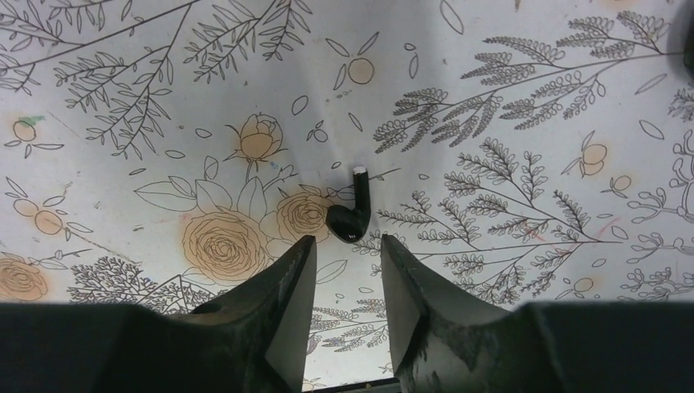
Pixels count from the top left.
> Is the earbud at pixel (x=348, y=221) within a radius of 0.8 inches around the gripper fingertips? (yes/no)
yes
